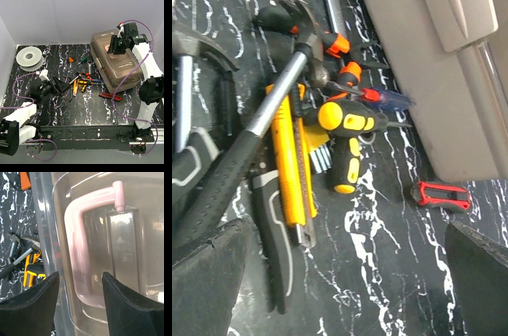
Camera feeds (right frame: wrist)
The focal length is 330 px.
Robot, how far forward along the gripper's pointing direction is the yellow-and-black screwdriver at (347, 153) from your fingertips, in millimeters?
Answer: 132 millimetres
How far left or right should I steer the arm to line up with the yellow utility knife at (289, 169), in millimeters?
Answer: left by 45 millimetres
From this vantage point, how far off is the yellow utility knife at (289, 169), in millimeters?
Answer: 252 millimetres
is it lined up with the yellow-and-black screwdriver at (347, 153) within 50 millimetres or not
Answer: no
